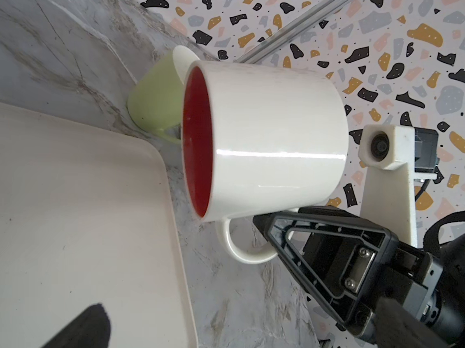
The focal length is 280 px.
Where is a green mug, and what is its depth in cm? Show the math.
Location: (153, 100)
Opposite edges: (150, 132), (171, 51)
Apparent size = √((171 − 150)² + (132 − 51)²) = 84 px
Physical size ≈ 10.9 cm
Depth = focal length × physical size / apparent size = 280 × 10.9 / 84 = 36.3 cm
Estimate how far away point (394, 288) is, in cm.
17.5
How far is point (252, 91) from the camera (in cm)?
13.3
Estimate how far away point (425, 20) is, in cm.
63.5
